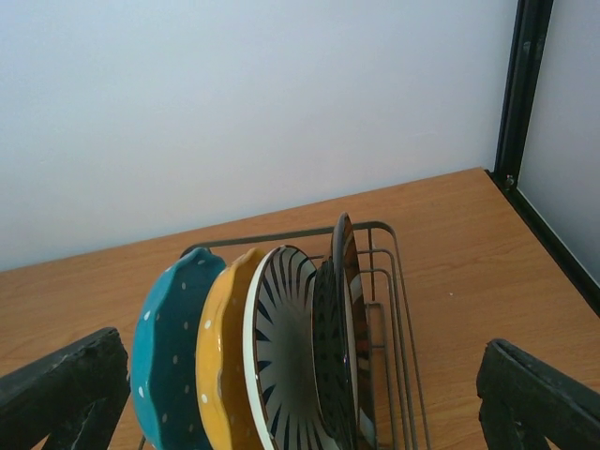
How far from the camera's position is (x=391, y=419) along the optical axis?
1.169ft

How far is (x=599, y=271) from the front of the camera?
1.485ft

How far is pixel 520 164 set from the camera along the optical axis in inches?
23.28

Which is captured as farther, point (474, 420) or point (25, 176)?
point (25, 176)

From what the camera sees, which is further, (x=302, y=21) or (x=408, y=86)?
(x=408, y=86)

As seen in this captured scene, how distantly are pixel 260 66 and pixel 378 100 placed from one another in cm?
17.8

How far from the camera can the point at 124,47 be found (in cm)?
48.0

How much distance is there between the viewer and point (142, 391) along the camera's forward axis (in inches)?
10.30

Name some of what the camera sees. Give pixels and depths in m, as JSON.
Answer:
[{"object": "dark glossy plate", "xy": [345, 319], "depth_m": 0.235}, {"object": "teal plate", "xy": [167, 366], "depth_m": 0.278}]

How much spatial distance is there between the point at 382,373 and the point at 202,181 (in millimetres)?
412

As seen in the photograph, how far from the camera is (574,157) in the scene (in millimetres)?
461

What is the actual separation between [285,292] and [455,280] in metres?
0.246

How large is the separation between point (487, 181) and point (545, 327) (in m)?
0.265

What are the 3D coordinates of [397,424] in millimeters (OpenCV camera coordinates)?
(95, 195, 353)

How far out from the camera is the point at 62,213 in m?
0.652

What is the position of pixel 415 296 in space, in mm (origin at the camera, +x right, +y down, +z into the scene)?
(145, 92, 456)

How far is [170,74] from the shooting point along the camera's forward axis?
1.658 ft

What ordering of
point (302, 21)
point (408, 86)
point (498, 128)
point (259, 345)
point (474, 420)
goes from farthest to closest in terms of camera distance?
point (498, 128)
point (408, 86)
point (302, 21)
point (474, 420)
point (259, 345)
